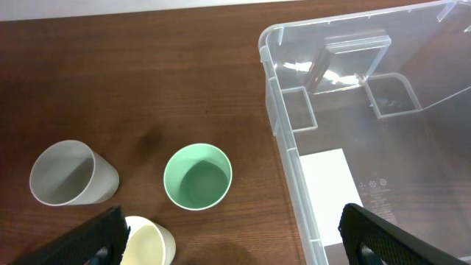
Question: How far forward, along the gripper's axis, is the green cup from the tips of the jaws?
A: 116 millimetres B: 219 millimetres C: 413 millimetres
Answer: B: 219 millimetres

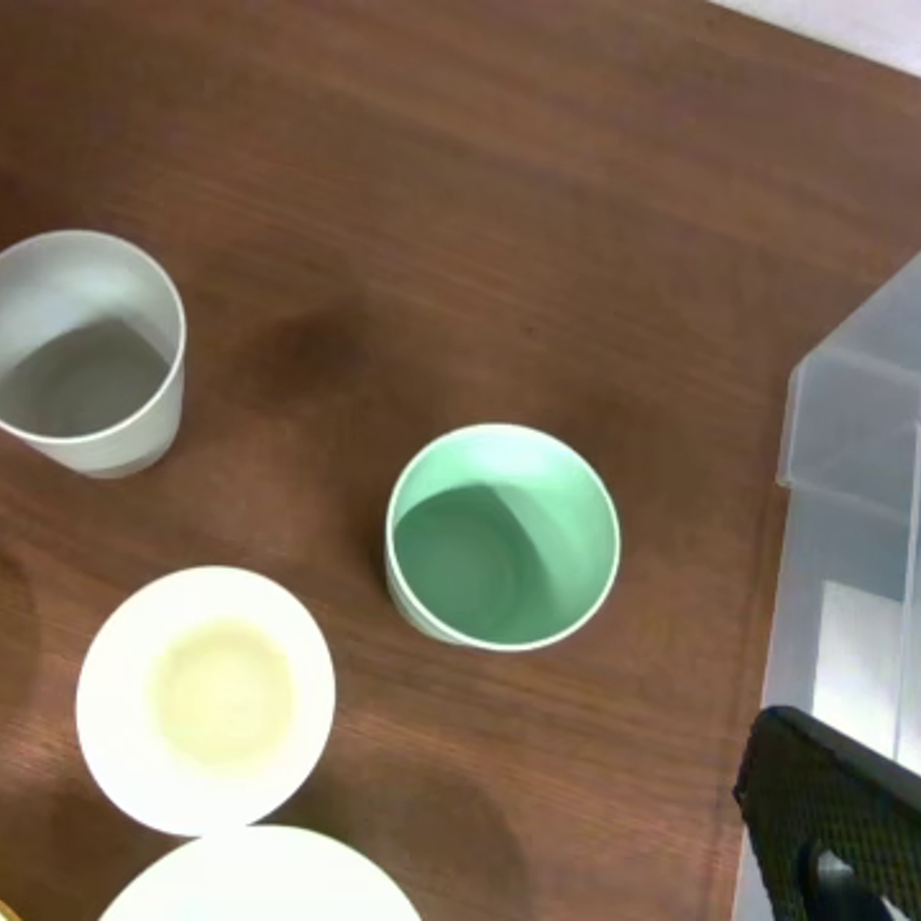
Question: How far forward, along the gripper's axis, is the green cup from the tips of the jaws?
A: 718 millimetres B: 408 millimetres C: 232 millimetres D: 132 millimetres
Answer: C: 232 millimetres

